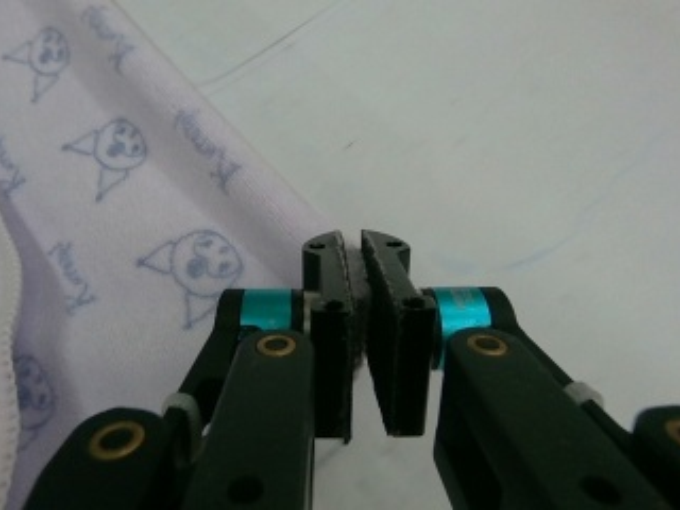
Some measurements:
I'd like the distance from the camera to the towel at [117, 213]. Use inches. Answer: 5.9
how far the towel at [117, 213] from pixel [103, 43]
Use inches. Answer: 2.9
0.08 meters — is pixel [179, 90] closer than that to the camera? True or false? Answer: False
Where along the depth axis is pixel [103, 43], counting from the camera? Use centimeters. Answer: 17.1
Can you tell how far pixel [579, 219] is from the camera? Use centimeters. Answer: 15.9
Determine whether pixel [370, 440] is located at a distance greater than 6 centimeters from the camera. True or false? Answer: True
